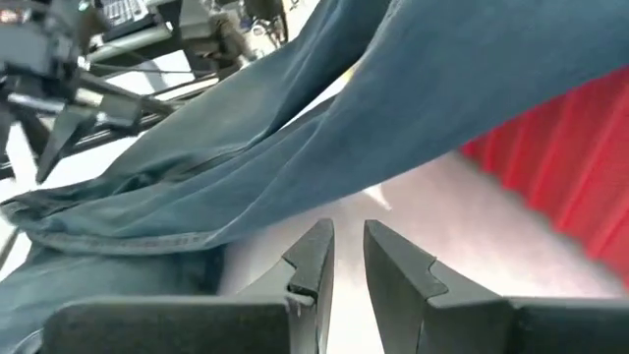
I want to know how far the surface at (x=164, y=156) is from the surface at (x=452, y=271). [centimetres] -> Approximately 44.4 centimetres.
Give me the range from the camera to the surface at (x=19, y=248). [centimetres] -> Maybe 43.2 centimetres.
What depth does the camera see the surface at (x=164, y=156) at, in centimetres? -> It's 43.8 centimetres away.
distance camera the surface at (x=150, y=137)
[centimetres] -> The surface at (x=150, y=137) sits about 46.9 centimetres away.
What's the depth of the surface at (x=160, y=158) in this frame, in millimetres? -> About 437 millimetres from the camera.
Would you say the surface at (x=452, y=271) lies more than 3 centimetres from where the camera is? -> yes
